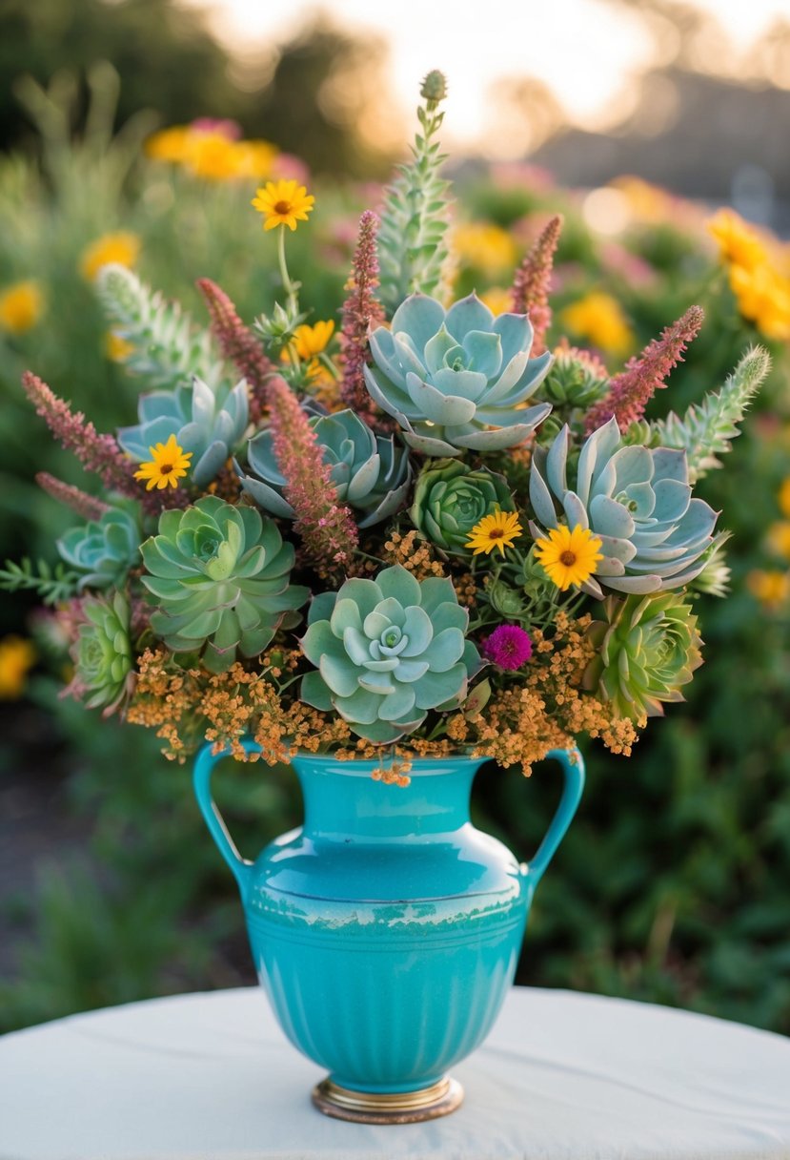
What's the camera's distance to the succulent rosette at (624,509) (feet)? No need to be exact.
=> 4
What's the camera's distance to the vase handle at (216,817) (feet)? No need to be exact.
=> 5
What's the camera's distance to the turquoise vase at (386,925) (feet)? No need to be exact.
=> 5
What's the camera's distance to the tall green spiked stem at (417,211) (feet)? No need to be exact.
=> 5
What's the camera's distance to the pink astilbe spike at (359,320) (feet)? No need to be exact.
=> 5
